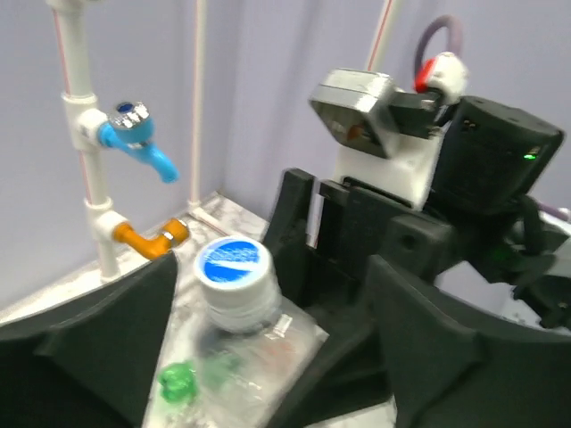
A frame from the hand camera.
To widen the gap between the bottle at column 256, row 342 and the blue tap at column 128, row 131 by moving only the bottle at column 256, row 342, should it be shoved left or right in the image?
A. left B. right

B

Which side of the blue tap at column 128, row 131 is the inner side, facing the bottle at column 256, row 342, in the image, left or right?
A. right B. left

A

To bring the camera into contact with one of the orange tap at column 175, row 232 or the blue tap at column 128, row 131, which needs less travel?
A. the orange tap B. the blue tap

B

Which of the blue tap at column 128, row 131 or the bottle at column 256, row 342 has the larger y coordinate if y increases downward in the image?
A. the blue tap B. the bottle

B

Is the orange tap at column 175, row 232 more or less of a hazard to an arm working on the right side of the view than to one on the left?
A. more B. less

B

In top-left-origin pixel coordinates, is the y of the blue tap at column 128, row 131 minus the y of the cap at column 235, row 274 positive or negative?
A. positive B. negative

B

